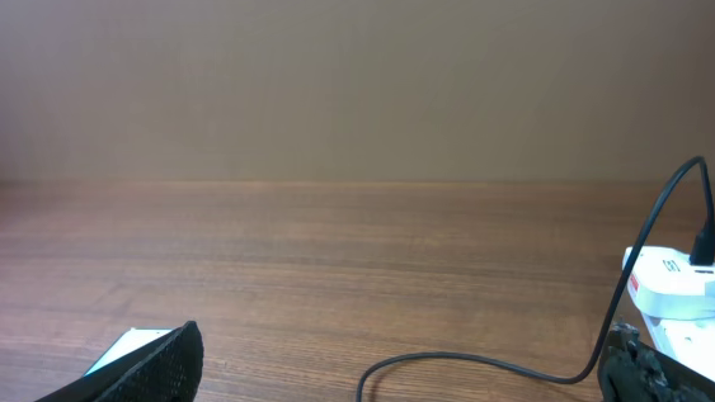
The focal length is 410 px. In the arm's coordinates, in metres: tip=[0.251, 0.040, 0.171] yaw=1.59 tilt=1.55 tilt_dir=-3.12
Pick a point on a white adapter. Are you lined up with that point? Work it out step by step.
White adapter: at (678, 289)
Spot straight below the gripper: below the image
Offset right in the image ~ 0.192 m
Offset up in the image ~ 0.172 m
Image right, in the arm's axes = (cos(yaw), sin(yaw)) = (cos(1.59), sin(1.59)) = (-0.019, 1.000)
Image up, in the arm's axes = (-sin(yaw), cos(yaw)) = (-1.000, -0.019)
Move = offset right * image right + offset up * image up = 0.192 * (-0.019, 1.000) + 0.172 * (-1.000, -0.019) = (-0.176, 0.189) m
Goal = tip + move = (0.251, 0.040) + (-0.176, 0.189) = (0.075, 0.229) m
Length of the move = sqrt((-0.176)**2 + 0.189**2) = 0.258 m
Lined up (within 0.02 m)? 0.258 >= 0.02, so no
